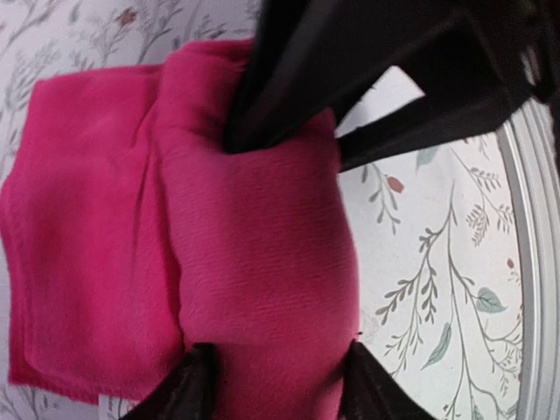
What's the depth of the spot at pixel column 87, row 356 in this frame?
0.084 meters
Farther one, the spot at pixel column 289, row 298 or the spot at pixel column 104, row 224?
The spot at pixel column 104, row 224
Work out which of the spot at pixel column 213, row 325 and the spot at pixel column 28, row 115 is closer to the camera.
The spot at pixel column 213, row 325
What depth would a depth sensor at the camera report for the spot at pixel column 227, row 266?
0.074 meters
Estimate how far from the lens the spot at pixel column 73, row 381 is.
0.083 meters
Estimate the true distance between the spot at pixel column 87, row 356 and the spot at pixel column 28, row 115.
0.108 meters
